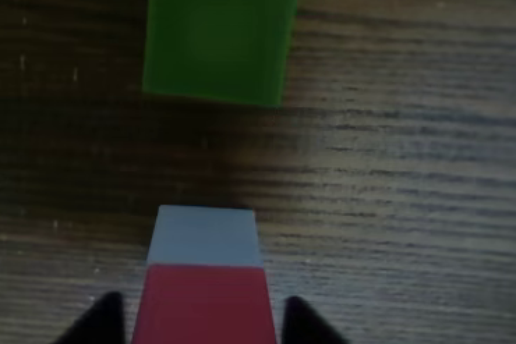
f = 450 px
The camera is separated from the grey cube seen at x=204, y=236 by four inches.
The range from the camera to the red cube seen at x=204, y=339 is three inches.
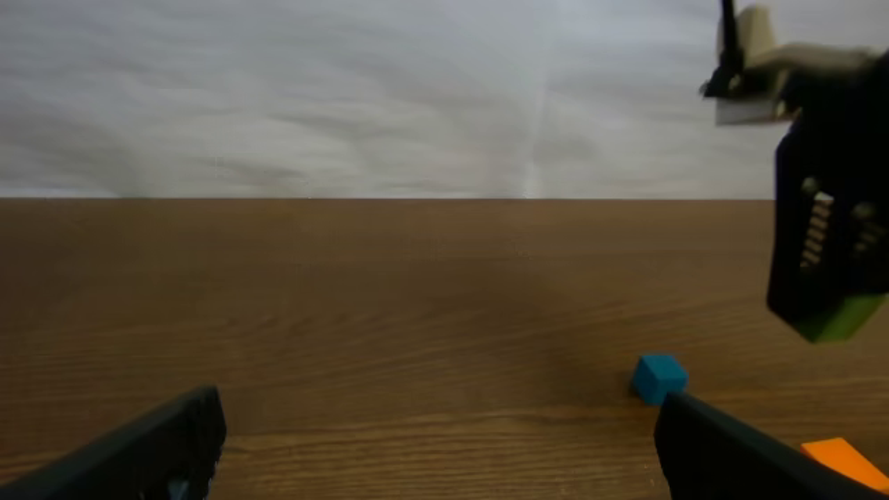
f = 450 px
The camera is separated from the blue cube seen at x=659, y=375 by thirteen inches.
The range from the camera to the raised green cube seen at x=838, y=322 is eight inches.
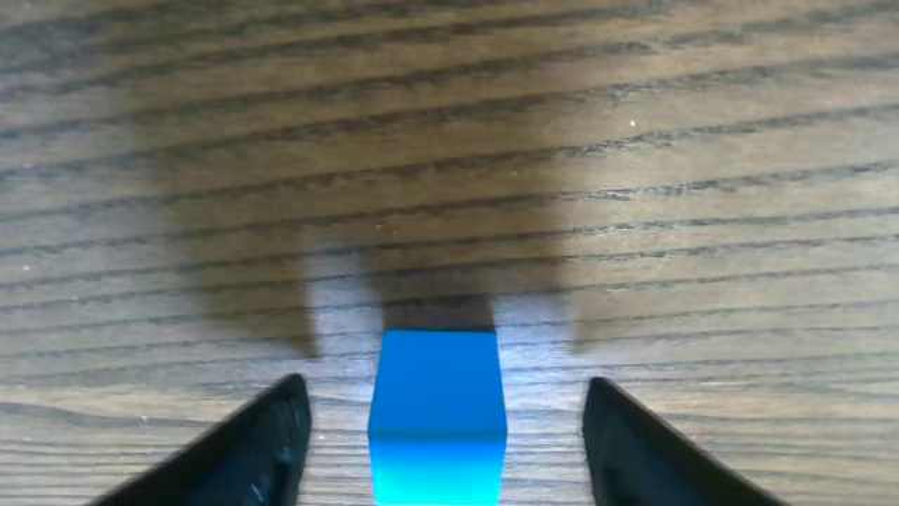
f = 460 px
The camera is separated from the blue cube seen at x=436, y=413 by three inches.
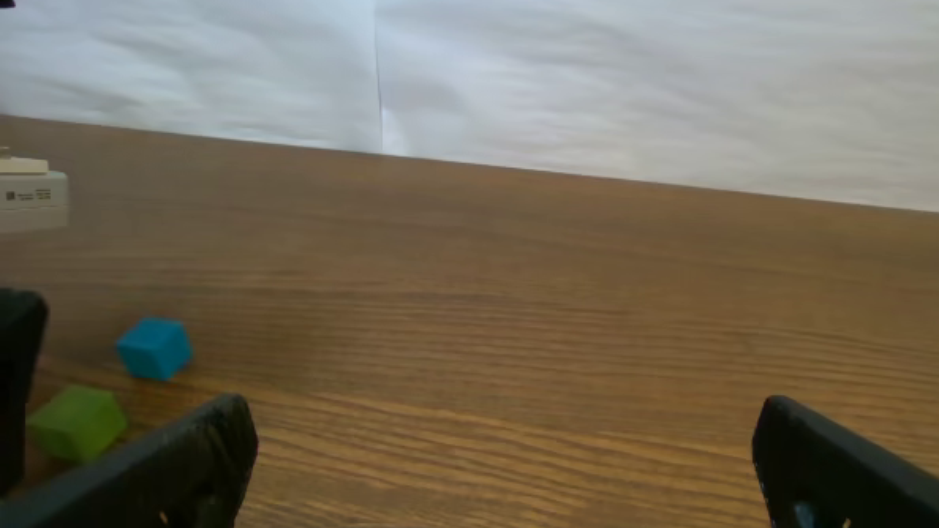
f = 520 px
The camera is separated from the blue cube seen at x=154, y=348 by twelve inches.
